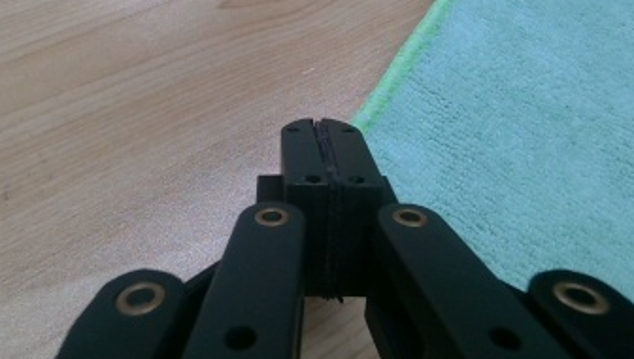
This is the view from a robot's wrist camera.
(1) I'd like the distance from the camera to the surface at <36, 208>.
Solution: 10.1 centimeters
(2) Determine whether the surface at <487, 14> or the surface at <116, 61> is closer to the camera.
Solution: the surface at <116, 61>
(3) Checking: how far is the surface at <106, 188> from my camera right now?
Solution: 10.6 centimeters
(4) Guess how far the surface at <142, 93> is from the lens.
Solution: 11.8 centimeters
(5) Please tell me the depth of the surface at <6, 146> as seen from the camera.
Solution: 10.6 centimeters
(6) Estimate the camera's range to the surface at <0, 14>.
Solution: 12.0 centimeters
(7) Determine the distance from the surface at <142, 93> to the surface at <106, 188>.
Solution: 3.1 centimeters
